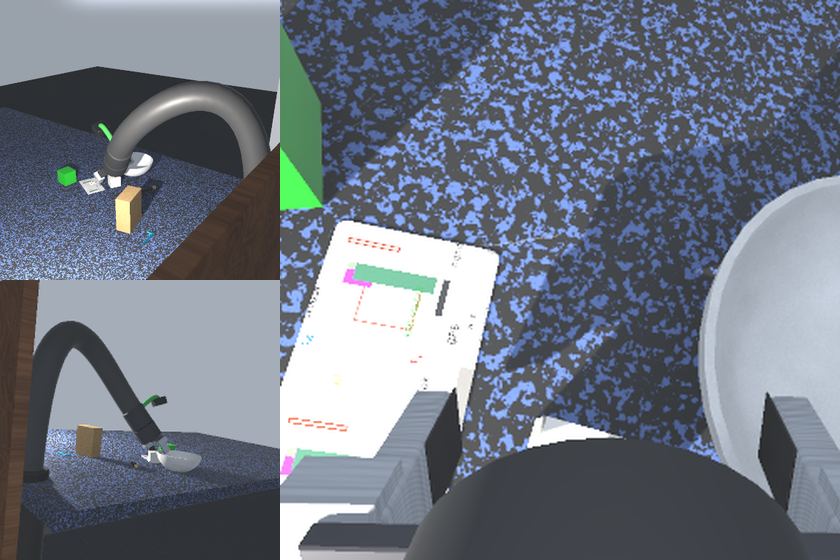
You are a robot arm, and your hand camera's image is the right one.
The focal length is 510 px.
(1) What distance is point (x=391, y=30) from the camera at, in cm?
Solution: 20.1
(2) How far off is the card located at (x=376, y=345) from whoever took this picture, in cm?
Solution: 16.7
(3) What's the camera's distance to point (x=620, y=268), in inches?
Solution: 7.4
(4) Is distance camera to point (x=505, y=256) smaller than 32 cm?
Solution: yes
